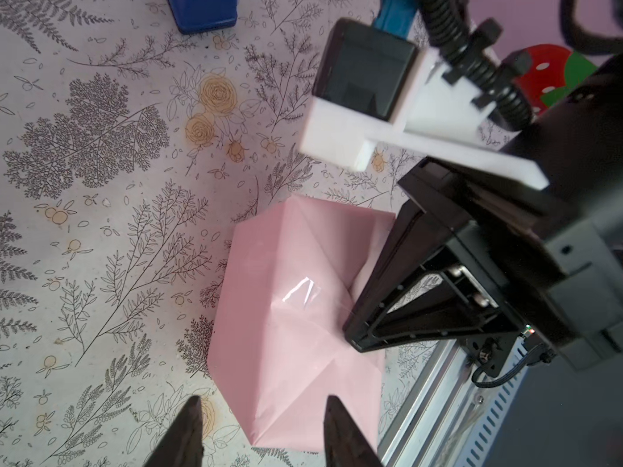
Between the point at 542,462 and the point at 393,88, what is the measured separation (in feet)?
1.79

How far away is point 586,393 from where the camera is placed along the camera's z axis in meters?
0.51

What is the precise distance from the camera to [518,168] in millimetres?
125

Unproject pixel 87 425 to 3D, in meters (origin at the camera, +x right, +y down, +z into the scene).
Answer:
(-0.182, 0.146, 0.215)

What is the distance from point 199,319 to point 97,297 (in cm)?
8.8

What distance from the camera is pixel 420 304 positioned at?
18.1cm

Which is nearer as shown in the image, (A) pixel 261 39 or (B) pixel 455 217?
(B) pixel 455 217

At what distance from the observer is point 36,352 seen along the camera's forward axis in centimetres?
20.4

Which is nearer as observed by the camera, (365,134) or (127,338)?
(365,134)

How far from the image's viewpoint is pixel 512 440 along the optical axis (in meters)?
0.42

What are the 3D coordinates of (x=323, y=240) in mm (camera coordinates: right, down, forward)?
(5, 5, 181)

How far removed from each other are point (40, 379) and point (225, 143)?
245 millimetres

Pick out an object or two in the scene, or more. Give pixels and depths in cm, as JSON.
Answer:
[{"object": "paper", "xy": [290, 321], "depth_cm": 16.7}]

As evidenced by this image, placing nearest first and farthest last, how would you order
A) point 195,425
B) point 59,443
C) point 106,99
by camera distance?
point 195,425, point 59,443, point 106,99

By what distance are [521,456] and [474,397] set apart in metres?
0.11

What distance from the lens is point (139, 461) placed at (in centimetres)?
23.0

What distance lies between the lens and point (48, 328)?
0.21m

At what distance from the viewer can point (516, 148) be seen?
14.7cm
